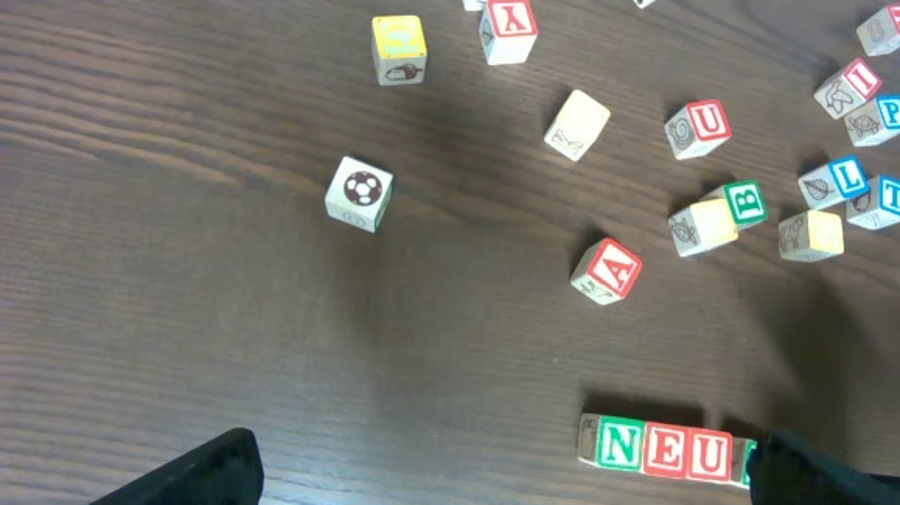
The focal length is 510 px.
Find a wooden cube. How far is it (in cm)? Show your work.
Position in the image: (700, 129)
Edge pixels: (687, 104), (708, 153)
Apparent size = √((708 − 687)² + (153 − 104)²) = 53 px
Physical size ≈ 3.8 cm
Distance from the camera = focal length × physical size / apparent size = 510 × 3.8 / 53 = 36.6 cm
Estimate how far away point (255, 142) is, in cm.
31.1
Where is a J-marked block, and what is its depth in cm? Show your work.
Position in the image: (610, 266)
Edge pixels: (591, 297), (624, 248)
Apparent size = √((624 − 591)² + (297 − 248)²) = 59 px
Physical size ≈ 3.8 cm
Distance from the camera = focal length × physical size / apparent size = 510 × 3.8 / 59 = 32.8 cm
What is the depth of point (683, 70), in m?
0.403
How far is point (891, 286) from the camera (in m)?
0.408
